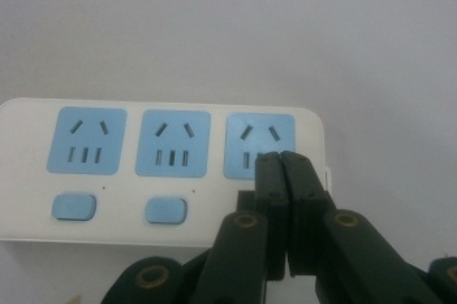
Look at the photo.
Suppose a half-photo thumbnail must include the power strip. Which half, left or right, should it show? left
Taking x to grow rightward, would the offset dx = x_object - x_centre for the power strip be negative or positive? negative
